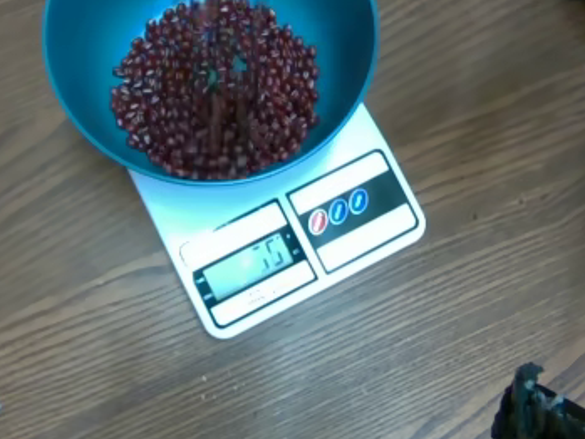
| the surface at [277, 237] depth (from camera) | 33.5 cm. |
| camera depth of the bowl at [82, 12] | 28.8 cm. |
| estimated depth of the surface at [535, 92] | 39.3 cm. |
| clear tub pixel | Can't see any clear tub. |
